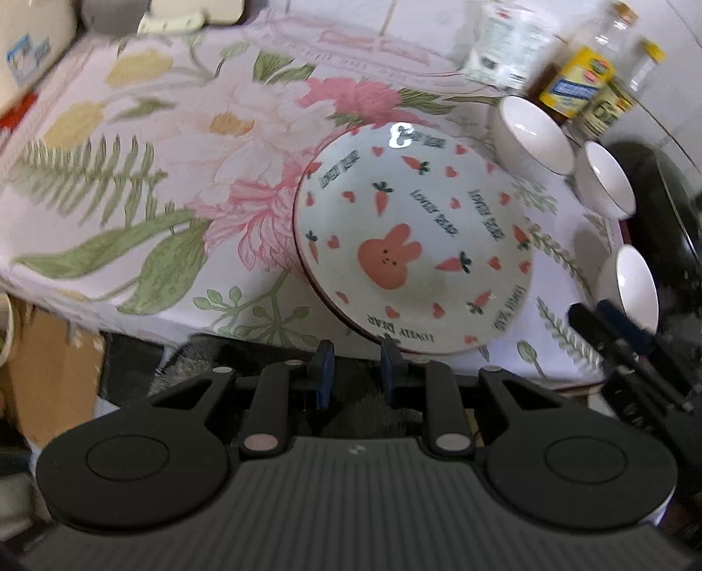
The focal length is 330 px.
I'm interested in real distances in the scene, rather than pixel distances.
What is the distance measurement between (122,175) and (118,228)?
0.06 meters

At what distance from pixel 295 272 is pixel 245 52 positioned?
1.009 ft

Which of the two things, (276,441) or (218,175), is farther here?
(218,175)

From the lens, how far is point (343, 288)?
0.746 ft

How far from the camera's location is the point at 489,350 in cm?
27.5

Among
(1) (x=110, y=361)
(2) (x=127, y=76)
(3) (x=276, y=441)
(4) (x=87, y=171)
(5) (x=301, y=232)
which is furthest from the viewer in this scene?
(1) (x=110, y=361)

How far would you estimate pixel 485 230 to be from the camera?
28.5 cm

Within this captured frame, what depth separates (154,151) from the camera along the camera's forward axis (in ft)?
0.88

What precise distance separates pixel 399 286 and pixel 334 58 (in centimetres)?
31.8

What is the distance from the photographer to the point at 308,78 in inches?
13.37

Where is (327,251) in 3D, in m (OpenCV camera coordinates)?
(-0.019, -0.015, 0.238)

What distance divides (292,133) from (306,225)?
0.14m

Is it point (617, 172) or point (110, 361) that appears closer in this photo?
point (617, 172)

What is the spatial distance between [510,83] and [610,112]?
0.627 feet

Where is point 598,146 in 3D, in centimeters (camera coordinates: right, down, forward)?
(37.0, -18.9, 36.6)

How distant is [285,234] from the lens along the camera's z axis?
269mm

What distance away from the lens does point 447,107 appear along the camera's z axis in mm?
377

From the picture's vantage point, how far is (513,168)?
0.33 m

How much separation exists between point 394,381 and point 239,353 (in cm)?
18.2

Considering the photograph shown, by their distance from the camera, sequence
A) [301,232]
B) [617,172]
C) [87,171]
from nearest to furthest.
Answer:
[301,232] → [87,171] → [617,172]

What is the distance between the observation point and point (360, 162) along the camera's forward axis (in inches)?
10.68

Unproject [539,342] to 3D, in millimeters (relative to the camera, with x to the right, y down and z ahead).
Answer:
(189, 72, 292)

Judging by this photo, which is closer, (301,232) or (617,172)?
(301,232)
